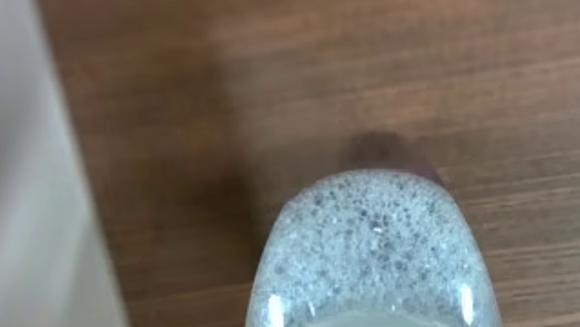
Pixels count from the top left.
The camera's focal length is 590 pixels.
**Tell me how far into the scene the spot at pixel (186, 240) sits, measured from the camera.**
0.232 m

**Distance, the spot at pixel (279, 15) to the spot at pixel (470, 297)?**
0.135 m

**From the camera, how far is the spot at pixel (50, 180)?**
0.214 m

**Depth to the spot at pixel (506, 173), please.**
0.209 m

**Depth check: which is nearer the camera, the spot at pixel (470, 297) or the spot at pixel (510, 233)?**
the spot at pixel (470, 297)

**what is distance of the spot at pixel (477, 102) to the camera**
0.208 m

